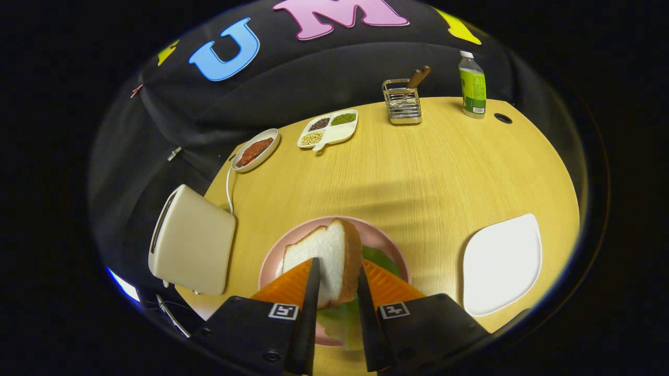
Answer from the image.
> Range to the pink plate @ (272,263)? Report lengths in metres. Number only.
0.206
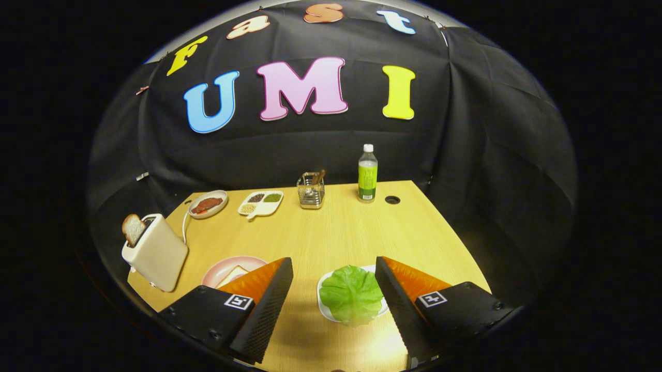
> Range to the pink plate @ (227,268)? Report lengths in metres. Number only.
0.297
